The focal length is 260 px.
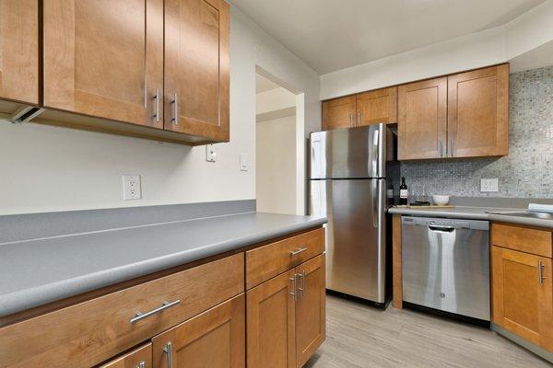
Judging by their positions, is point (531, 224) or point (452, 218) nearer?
point (531, 224)

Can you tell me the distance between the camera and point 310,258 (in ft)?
4.81

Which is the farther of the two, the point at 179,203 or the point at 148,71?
the point at 179,203

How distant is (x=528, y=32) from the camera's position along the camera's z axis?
1.91 m

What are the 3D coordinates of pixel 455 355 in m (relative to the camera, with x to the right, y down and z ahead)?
(1.16, 1.12, 1.69)

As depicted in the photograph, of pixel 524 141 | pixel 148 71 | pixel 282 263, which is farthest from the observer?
pixel 524 141

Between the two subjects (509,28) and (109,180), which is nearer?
(109,180)

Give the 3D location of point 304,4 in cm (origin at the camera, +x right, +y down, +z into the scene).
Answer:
(20, -128, 184)

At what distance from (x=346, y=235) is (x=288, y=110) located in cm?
196

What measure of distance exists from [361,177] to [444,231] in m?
0.78

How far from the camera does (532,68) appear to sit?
2.20 m

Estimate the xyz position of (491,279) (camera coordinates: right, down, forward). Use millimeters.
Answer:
(1598, 708, 1931)

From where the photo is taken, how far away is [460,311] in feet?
6.70

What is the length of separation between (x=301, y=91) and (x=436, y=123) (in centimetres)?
130

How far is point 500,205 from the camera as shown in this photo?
229 cm

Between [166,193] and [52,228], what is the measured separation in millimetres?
515

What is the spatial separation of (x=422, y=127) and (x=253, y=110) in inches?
62.3

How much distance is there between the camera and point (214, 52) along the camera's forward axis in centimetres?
132

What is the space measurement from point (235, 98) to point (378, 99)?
5.16 feet

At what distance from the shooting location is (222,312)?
0.93 meters

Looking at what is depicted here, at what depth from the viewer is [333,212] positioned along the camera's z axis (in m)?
2.54

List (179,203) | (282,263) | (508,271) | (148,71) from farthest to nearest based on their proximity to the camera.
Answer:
(508,271), (179,203), (282,263), (148,71)

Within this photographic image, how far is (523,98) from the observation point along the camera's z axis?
88.7 inches
